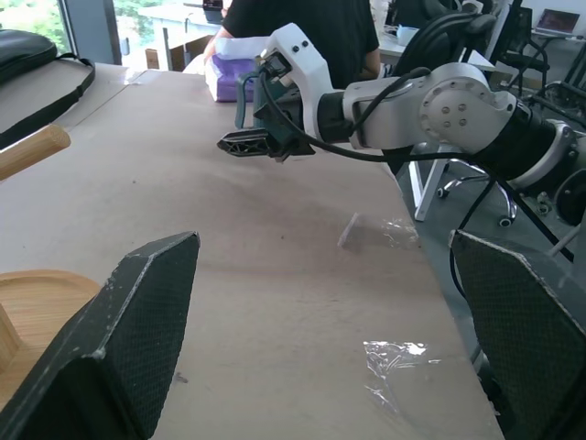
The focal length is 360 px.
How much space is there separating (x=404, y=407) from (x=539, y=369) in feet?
0.50

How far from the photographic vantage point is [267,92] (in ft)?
1.04

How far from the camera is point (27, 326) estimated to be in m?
0.20

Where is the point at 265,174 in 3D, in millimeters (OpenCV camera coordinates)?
(-31, -50, 384)

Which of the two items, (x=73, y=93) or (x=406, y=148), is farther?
(x=73, y=93)

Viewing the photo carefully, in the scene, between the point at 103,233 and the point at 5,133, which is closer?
the point at 103,233

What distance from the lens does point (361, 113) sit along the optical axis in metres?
0.30

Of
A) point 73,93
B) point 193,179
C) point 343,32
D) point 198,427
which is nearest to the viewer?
point 198,427

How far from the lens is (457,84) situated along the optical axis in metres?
0.26

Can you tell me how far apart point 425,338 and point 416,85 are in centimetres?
18.8

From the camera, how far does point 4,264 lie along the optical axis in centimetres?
24.8

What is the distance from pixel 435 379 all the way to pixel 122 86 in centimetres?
58.0

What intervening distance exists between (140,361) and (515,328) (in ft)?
0.24

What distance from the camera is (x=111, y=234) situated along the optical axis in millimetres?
286

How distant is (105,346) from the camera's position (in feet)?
0.18

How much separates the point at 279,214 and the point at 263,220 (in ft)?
0.06

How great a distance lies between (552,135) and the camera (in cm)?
27.5

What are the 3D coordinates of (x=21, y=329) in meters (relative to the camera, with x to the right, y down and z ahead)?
(-0.153, 0.061, 0.200)

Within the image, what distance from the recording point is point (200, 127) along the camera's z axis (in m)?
0.47

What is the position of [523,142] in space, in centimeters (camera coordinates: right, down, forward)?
(17.7, -6.1, 27.6)

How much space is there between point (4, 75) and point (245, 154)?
38.5 centimetres

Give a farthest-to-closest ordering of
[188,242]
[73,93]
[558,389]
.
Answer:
[73,93]
[188,242]
[558,389]

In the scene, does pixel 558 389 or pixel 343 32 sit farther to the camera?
pixel 343 32
